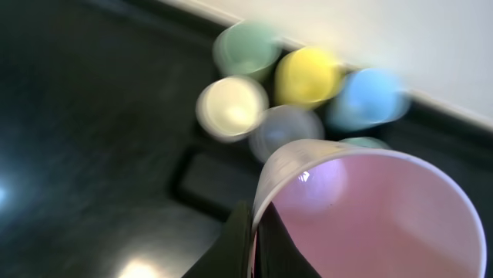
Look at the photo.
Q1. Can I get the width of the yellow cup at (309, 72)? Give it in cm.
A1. Close to 8.8 centimetres.

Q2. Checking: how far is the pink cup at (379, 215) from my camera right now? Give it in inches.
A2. About 5.0 inches.

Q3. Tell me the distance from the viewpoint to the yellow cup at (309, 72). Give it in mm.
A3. The yellow cup at (309, 72) sits about 340 millimetres away.

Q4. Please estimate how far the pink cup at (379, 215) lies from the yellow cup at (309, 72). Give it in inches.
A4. My estimate is 9.8 inches.

